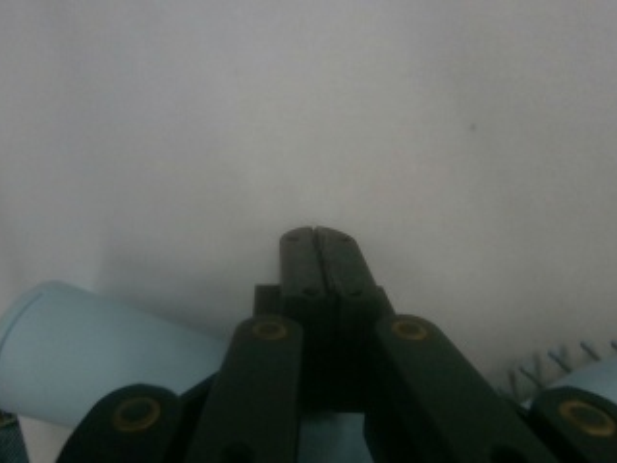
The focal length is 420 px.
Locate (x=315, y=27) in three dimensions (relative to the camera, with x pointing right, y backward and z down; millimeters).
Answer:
(2, -120, -58)

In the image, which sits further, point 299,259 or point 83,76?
point 83,76

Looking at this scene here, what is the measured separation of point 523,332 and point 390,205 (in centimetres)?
4.4

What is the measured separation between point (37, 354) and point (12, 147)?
6.4 cm

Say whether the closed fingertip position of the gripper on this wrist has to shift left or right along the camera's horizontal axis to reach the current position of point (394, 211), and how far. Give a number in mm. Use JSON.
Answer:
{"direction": "right", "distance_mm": 24}

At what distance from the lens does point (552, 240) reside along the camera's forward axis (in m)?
0.12

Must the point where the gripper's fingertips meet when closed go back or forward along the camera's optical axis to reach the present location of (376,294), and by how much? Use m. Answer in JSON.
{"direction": "back", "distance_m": 0.033}

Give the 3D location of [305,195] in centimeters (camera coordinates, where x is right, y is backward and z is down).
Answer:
(-0.1, -11.7, -1.0)

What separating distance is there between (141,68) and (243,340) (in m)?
0.09

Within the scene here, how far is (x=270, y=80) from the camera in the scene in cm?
11.9

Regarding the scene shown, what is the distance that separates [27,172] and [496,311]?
0.13 metres

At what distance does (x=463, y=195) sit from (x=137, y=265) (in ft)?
0.30

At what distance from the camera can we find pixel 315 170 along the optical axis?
118mm

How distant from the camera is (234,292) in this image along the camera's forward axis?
0.10m

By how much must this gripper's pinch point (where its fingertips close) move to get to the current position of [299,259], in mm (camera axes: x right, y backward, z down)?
(-2, 27, -1)

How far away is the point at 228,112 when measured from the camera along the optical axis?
0.12 metres

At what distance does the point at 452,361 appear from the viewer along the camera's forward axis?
0.06 metres

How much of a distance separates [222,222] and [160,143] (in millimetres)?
29

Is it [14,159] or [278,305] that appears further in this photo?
[14,159]

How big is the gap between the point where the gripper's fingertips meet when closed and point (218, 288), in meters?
0.03

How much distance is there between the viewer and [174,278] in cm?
11.7

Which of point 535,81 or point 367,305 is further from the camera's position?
point 535,81

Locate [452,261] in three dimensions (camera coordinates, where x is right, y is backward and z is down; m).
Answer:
(0.039, -0.117, 0.008)

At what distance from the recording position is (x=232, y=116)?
11.8 cm

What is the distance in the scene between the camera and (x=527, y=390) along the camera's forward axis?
96mm
